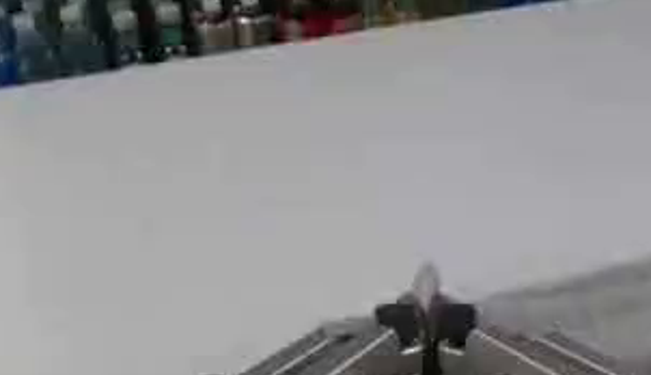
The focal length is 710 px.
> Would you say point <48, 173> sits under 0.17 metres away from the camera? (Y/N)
N
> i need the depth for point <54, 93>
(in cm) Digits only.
45.3
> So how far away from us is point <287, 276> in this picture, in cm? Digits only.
29.2
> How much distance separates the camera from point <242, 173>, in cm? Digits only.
35.9
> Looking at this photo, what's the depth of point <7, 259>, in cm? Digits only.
31.5
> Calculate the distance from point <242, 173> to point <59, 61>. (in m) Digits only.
0.956
